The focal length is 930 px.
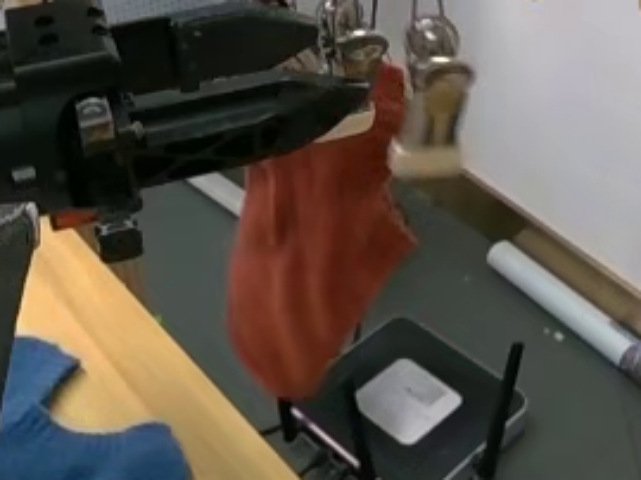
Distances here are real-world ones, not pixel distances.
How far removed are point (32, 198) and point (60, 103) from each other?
29mm

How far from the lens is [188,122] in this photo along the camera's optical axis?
25.0cm

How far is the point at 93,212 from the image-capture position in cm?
26.1

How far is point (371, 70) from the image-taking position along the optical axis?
28.4 centimetres

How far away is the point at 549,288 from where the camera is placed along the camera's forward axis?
4.477ft

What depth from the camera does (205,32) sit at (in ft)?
0.89

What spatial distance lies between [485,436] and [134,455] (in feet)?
2.54

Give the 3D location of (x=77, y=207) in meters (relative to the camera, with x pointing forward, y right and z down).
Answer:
(0.256, -0.068, -0.009)

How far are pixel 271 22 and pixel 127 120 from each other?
0.06 meters

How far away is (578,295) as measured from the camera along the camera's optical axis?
1.34 metres

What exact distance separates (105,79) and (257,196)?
0.10 metres

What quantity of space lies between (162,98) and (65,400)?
25.7 centimetres

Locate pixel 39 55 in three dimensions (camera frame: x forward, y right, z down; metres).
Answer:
(0.237, -0.074, -0.048)

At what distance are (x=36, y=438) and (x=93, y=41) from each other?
26.1cm

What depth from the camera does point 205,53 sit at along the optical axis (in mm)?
273

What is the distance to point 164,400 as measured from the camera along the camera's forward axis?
18.57 inches

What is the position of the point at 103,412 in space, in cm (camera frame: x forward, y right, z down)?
(46.2, -10.6, 8.3)

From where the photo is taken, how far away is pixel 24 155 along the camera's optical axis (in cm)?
24.4
